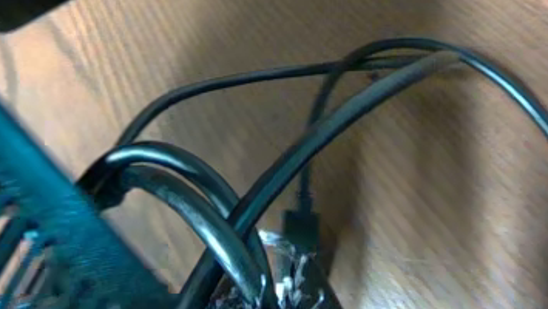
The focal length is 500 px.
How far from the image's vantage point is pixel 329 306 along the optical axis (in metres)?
0.074

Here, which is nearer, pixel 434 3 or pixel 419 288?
pixel 419 288

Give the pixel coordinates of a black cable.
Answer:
(218,223)

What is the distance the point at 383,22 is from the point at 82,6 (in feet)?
0.700

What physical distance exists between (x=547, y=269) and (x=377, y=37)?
0.111 meters

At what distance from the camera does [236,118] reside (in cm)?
23.8

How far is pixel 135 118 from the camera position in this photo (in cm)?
27.1

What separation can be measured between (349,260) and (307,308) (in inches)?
4.78

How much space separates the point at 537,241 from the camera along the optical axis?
0.544 feet

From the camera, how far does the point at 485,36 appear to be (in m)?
0.194

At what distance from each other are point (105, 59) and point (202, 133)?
0.099 m

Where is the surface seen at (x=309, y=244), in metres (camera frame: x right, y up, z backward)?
(0.014, -0.035, -0.200)

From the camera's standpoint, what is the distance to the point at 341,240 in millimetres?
196

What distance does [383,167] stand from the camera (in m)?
0.197

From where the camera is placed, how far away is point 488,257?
0.561 ft

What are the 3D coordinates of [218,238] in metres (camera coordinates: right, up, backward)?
(-0.010, -0.015, -0.089)

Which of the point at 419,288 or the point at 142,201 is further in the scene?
the point at 142,201

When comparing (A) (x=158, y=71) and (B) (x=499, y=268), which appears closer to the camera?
(B) (x=499, y=268)
